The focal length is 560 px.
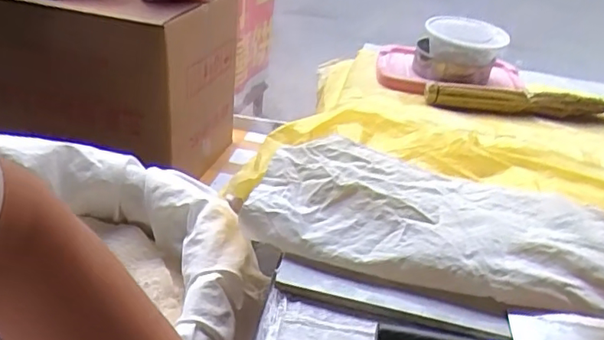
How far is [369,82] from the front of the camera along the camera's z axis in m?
1.013

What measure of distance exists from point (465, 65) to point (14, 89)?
90.6cm

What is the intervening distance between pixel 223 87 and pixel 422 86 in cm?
45.9

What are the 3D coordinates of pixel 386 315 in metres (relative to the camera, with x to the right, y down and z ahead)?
(0.079, 0.136, 0.530)

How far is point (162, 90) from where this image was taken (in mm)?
1056

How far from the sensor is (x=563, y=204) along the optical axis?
667mm

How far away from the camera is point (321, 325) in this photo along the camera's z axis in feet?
1.691

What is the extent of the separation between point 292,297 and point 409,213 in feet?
0.512

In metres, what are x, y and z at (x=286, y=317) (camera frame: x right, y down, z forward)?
(-0.014, 0.136, 0.517)

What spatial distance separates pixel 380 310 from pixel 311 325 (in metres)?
0.069

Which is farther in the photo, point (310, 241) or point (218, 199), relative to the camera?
point (218, 199)

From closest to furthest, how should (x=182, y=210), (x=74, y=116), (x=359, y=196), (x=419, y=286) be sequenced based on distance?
(x=419, y=286) → (x=359, y=196) → (x=182, y=210) → (x=74, y=116)

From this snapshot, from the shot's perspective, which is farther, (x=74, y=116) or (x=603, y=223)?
(x=74, y=116)

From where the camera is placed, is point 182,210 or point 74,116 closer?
point 182,210

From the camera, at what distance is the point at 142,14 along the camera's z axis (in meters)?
0.966

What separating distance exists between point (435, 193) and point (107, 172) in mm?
425

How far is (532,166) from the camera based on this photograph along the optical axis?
74.6 cm

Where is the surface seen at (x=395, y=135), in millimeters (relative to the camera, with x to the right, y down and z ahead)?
(122, -45, 742)

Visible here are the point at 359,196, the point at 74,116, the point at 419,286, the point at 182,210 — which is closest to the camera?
the point at 419,286

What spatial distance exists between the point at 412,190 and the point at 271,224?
0.554 ft

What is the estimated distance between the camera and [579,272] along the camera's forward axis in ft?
1.853

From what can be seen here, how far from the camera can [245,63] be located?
1704 mm

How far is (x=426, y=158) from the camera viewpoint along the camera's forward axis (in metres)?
0.716
